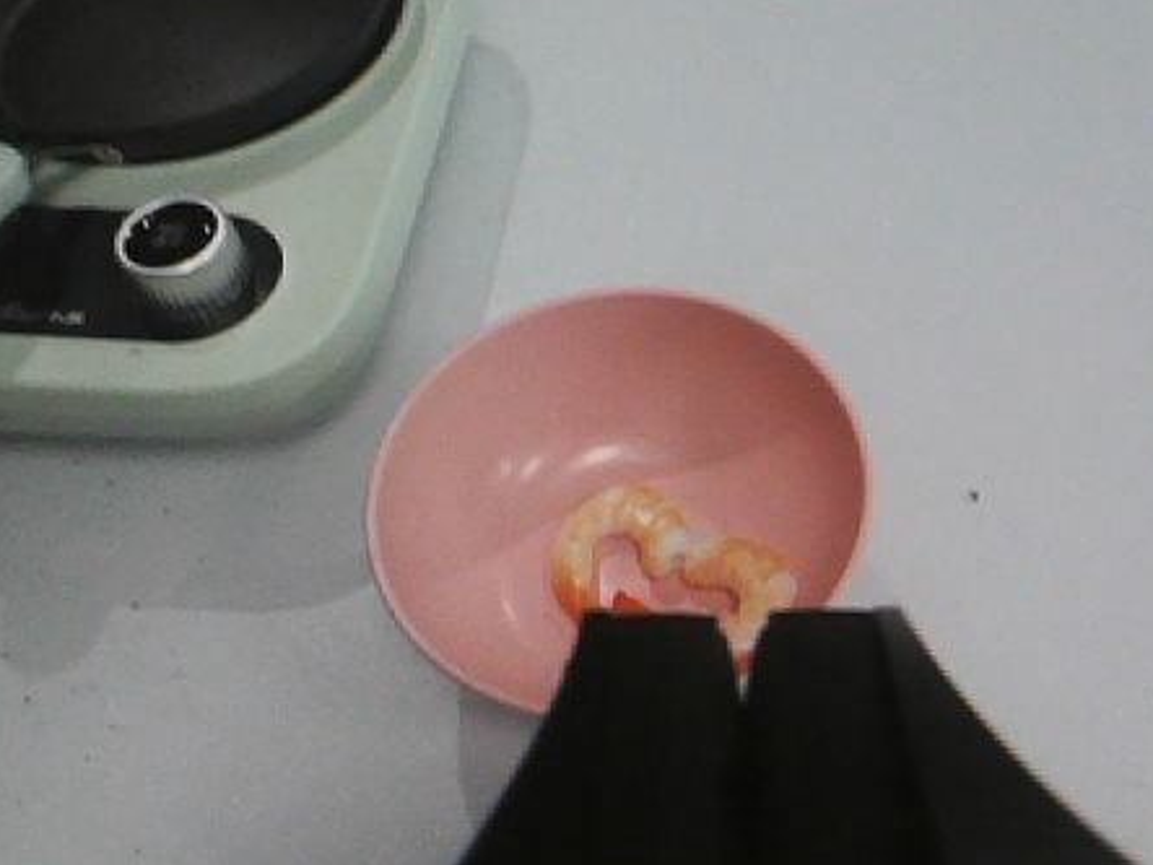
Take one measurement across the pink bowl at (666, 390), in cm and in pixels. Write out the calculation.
True size: about 13.4 cm
Edge pixels: (374, 571), (841, 395)
Size in the image = sqrt((841 - 374)^2 + (571 - 395)^2) = 499 px
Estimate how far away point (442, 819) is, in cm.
34.8
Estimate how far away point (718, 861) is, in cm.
7.8
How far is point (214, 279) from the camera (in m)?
0.371
